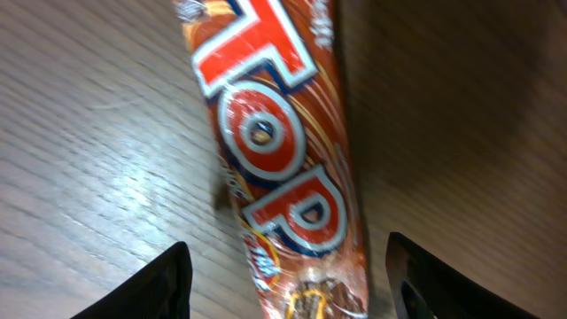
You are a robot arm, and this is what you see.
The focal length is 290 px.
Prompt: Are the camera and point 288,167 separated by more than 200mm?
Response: No

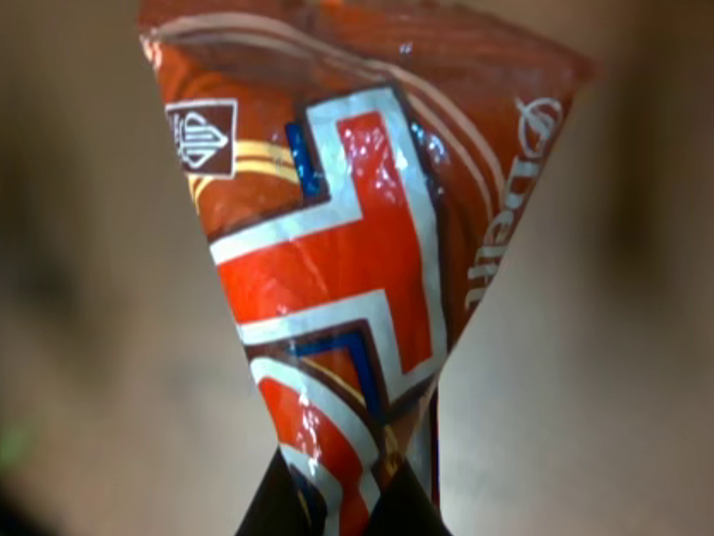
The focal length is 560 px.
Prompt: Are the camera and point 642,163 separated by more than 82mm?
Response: Yes

